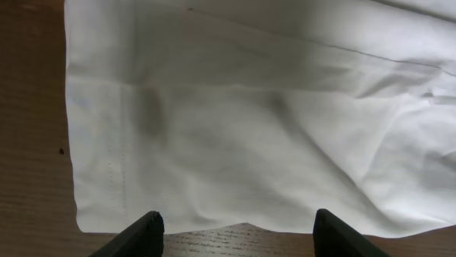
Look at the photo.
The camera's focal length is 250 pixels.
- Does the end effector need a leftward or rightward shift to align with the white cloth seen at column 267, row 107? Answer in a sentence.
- To bring the tool in line with the white cloth seen at column 267, row 107, nudge it right.
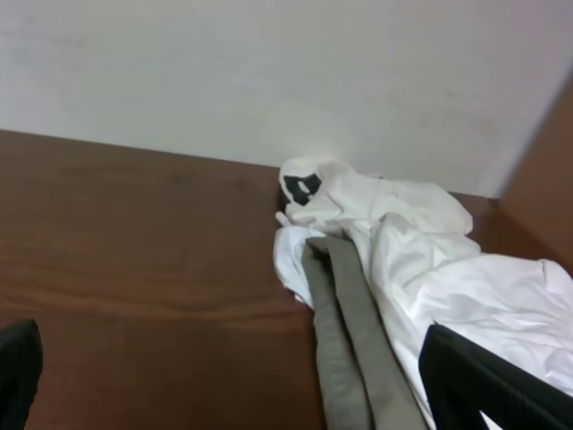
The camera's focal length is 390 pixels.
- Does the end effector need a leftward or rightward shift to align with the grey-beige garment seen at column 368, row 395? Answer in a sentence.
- To bring the tool in line with the grey-beige garment seen at column 368, row 395, nudge it right.
